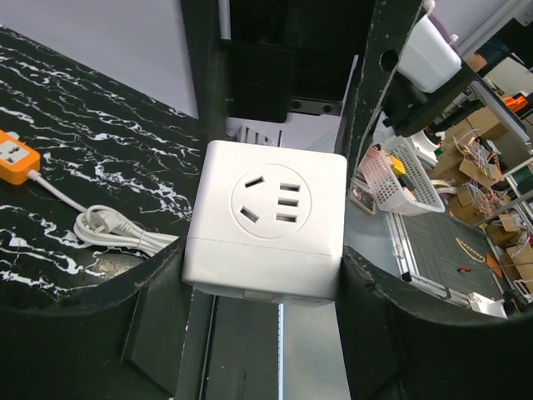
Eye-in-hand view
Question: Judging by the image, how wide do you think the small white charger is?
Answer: 5.6 centimetres.

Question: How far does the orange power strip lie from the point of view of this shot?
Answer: 46.6 centimetres.

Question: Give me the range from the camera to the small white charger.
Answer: 12.0 centimetres.

